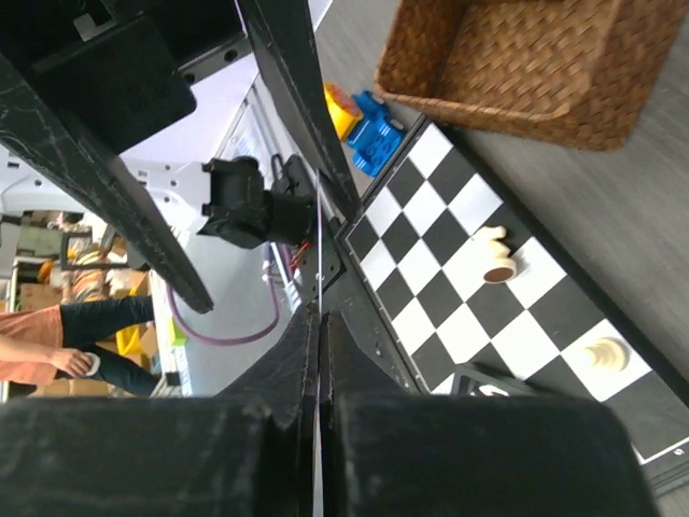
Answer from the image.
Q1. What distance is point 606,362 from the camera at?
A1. 27.4 cm

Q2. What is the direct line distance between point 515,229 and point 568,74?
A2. 12.6 cm

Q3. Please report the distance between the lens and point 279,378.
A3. 8.4 cm

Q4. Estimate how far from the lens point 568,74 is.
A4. 34.8 cm

